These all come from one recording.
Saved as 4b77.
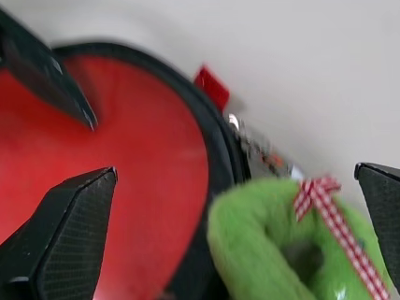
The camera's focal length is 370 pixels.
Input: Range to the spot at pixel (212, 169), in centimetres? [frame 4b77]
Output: 15.8 cm
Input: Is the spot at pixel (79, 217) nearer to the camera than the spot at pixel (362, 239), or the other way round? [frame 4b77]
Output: The spot at pixel (79, 217)
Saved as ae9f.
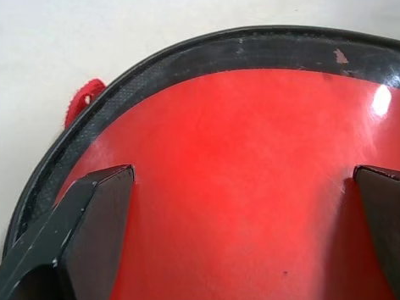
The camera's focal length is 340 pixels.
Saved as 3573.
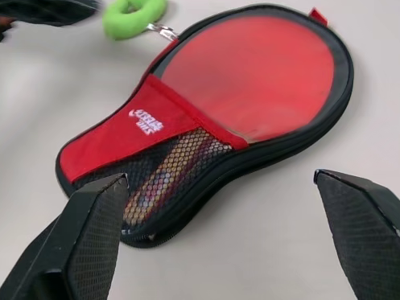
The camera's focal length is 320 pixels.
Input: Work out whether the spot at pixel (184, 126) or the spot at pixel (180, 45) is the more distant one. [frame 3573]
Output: The spot at pixel (180, 45)
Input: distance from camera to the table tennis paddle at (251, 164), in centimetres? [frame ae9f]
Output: 10.8 cm
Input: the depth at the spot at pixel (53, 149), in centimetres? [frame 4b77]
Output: 16.3 cm
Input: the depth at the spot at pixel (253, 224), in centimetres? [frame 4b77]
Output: 12.4 cm
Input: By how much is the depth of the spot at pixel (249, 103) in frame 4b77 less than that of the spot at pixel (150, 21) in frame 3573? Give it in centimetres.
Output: 14.0 cm
